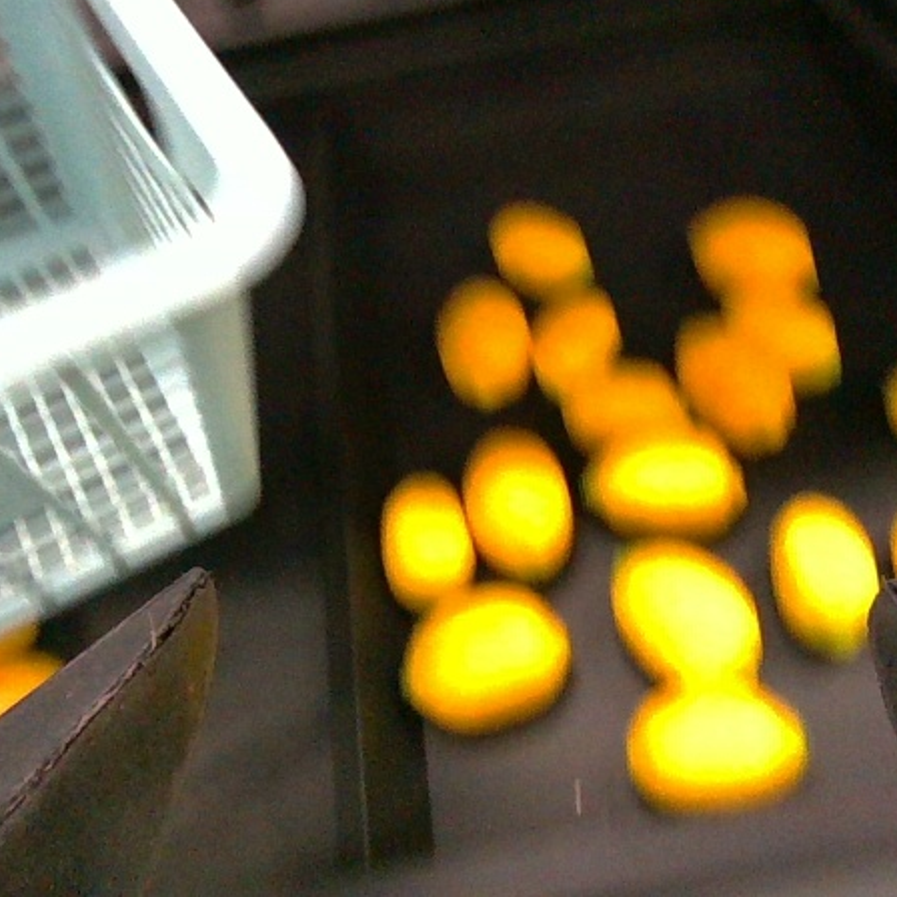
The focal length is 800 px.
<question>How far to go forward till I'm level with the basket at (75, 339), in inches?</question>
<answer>3.3 in</answer>
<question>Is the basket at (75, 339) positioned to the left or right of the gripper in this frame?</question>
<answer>left</answer>
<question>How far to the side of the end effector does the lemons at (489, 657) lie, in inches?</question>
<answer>left: 0.1 in</answer>
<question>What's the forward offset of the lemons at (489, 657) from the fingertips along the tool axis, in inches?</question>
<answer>9.0 in</answer>
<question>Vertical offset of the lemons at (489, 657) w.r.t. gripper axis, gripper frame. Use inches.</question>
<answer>down: 9.8 in</answer>
